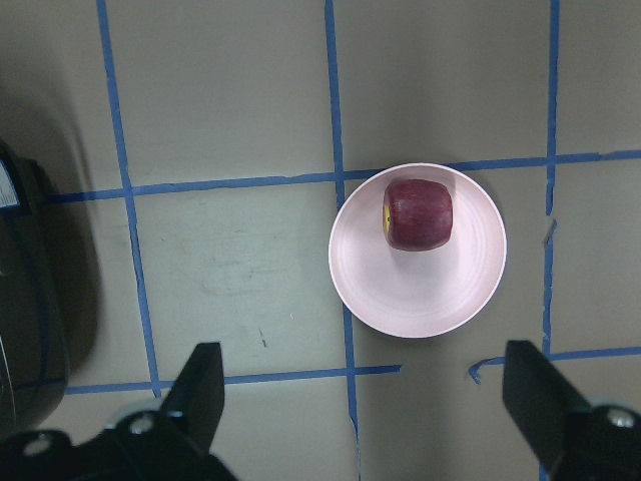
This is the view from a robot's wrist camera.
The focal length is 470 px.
Bucketing x into two bins where bin 0 is the left half, which does the apple fall in, column 0 or column 1?
[A] column 1
[B] column 0
=> [A]
Suppose a fan blew on the apple from the side that faces away from the centre of the picture. Which way would it get pushed, right or left?
[A] right
[B] left
=> [B]
